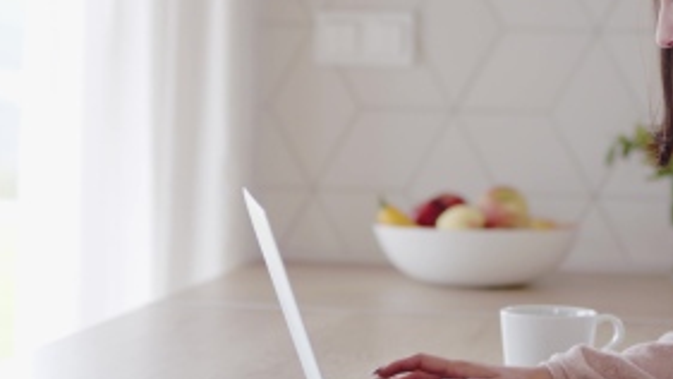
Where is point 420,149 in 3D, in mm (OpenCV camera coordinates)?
(138, -65, 2928)

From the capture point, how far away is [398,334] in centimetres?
217

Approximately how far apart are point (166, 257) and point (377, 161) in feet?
1.32

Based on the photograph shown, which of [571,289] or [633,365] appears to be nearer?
[633,365]

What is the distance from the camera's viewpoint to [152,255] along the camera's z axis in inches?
108

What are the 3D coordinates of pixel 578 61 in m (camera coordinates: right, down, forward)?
(0.39, -0.21, 2.87)

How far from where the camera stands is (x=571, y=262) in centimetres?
289

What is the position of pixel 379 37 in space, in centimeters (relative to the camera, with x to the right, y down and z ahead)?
(7, -25, 292)

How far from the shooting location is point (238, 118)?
9.37 ft

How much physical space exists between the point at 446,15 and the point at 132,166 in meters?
0.57

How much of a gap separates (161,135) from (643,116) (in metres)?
0.77

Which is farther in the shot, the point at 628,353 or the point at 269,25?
the point at 269,25

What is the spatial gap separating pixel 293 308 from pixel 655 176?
4.61 ft

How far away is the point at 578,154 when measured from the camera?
114 inches

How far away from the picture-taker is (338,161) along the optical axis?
296 centimetres

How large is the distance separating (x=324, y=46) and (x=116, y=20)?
1.26ft

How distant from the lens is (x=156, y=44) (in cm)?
276

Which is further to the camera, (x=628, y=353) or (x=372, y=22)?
(x=372, y=22)

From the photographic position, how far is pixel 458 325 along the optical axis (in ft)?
7.44

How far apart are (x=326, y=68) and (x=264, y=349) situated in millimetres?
1007

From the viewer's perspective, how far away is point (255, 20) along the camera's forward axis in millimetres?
2933
